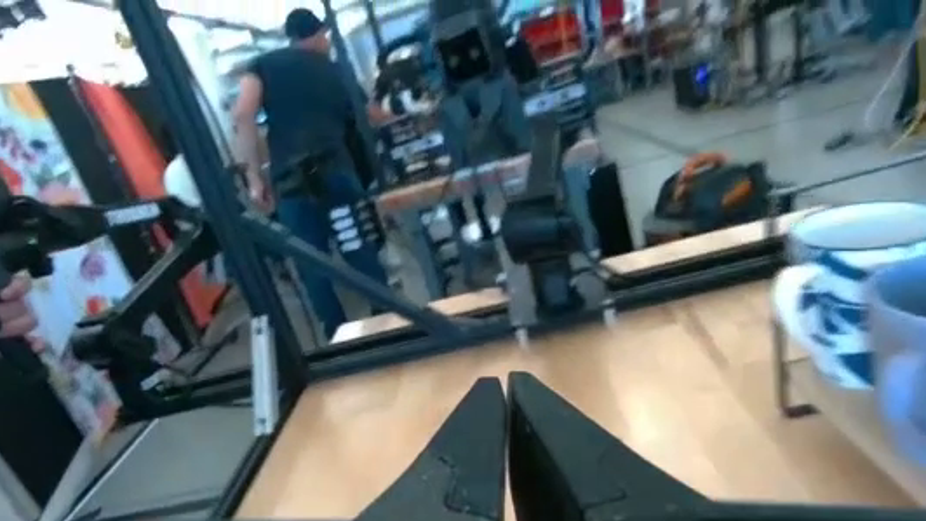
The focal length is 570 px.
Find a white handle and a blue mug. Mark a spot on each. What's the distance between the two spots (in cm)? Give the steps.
White handle: at (792, 279), depth ≈ 35.9 cm
Blue mug: at (853, 237), depth ≈ 35.5 cm
Gap across the image ≈ 4.5 cm
Depth gap = 35.9 - 35.5 = 0.4 cm
Distance = √(gap across the image² + depth gap²) = √(4.5² + 0.4²) = 4.5 cm
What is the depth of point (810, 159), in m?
3.098
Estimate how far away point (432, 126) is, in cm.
49.1
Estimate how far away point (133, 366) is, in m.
0.772
